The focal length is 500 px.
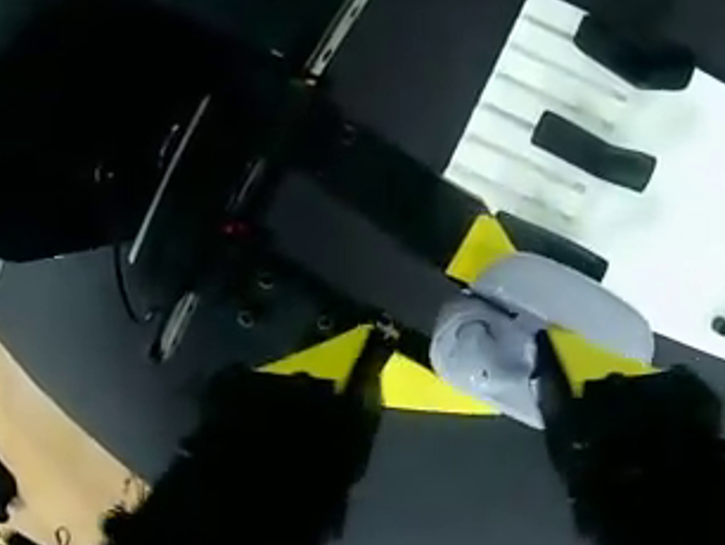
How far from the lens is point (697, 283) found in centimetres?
25.5

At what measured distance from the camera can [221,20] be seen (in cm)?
31.0

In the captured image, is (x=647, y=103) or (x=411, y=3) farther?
(x=411, y=3)

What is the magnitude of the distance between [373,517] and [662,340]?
244 mm

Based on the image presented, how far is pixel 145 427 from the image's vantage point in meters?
0.396

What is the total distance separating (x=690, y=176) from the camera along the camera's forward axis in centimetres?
24.4

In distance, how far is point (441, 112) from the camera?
0.282m

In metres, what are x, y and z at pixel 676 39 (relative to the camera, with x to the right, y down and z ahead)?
(0.187, -0.136, 0.234)

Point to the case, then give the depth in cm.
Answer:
[517,316], 11.5 cm

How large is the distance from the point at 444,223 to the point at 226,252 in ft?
0.201

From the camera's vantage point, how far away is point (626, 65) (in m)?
0.223

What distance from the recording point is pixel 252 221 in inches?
5.65

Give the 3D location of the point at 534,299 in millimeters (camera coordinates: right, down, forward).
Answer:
(38, 7, 108)

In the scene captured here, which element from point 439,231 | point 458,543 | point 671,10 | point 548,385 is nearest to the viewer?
point 548,385

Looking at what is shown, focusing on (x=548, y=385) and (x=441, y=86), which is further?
(x=441, y=86)

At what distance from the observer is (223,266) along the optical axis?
0.139 meters

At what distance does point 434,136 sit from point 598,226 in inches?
4.34
